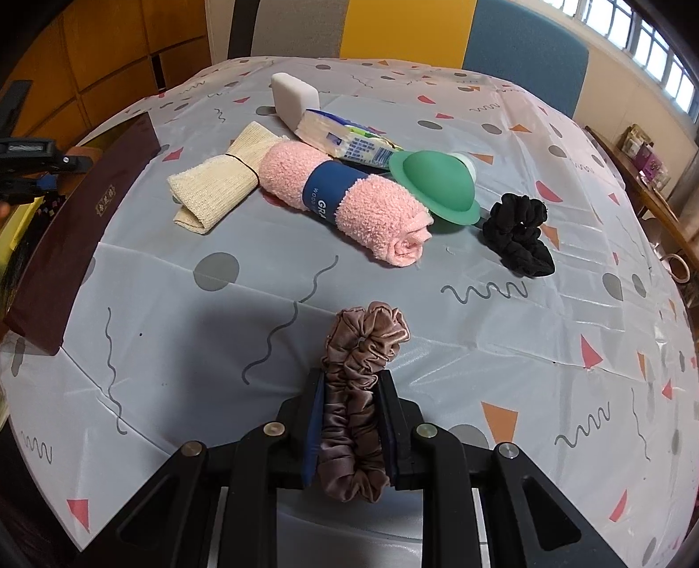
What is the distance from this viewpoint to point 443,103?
1.152 ft

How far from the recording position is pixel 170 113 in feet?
1.075

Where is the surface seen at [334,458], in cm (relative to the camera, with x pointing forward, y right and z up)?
(8.5, -0.5, -6.4)

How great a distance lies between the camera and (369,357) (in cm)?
10.9

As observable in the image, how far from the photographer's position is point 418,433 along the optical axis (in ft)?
0.236

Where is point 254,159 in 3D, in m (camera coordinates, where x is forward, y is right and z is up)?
(0.187, -0.073, 0.097)

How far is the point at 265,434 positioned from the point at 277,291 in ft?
0.293

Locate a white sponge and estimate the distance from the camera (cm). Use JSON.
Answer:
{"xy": [295, 99], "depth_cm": 20.0}

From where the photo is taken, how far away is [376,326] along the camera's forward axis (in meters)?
0.114

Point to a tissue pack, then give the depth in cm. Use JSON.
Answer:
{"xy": [346, 139], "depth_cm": 16.2}

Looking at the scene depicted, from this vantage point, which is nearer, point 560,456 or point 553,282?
point 560,456

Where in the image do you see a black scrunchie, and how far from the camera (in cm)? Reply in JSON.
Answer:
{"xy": [519, 232], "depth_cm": 16.8}

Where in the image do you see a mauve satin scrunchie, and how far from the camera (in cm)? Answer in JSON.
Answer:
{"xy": [357, 392], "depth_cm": 10.1}

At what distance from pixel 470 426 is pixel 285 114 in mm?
309

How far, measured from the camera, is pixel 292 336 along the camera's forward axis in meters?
0.133

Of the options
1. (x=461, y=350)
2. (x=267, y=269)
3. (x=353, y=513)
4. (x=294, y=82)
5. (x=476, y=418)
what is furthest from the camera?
(x=294, y=82)

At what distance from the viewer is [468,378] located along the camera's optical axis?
0.411 feet

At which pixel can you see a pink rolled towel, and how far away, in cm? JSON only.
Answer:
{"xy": [346, 201], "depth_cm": 15.0}

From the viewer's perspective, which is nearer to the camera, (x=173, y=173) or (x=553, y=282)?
(x=553, y=282)

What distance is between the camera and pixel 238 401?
0.112 metres

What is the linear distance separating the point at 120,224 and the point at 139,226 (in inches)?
1.13

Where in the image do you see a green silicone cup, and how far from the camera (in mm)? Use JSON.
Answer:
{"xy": [432, 186], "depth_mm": 163}

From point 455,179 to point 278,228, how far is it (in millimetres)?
124
